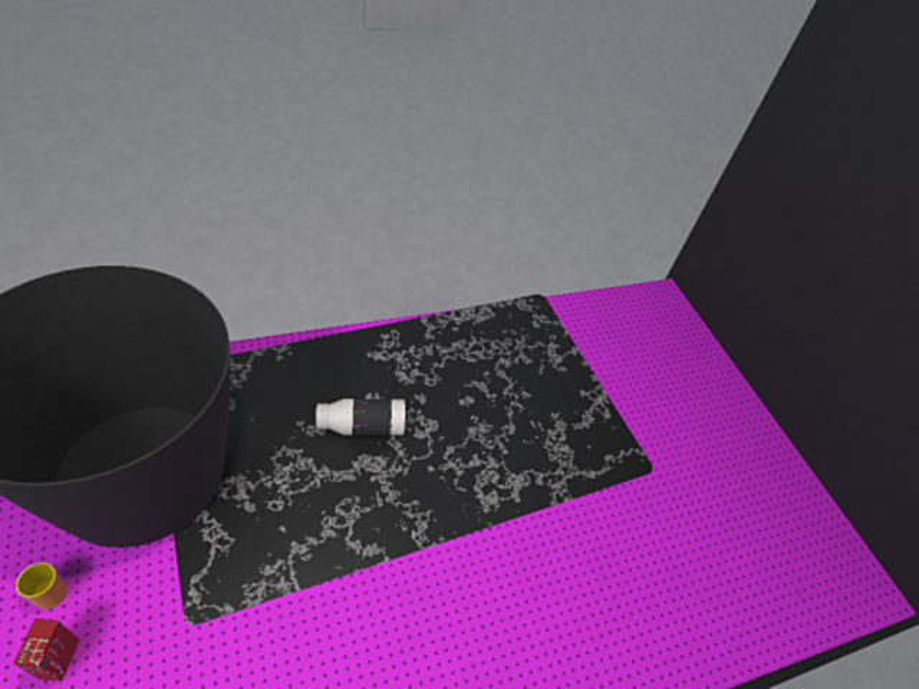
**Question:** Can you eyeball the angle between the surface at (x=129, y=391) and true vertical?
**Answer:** ~11 degrees

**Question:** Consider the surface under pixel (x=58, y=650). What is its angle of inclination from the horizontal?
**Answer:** ~90 degrees

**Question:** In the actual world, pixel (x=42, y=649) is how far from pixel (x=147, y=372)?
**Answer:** ~11.5 in

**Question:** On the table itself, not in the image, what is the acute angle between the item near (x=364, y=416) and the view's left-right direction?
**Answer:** ~4 degrees

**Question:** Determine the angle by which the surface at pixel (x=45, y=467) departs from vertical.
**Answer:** ~11 degrees

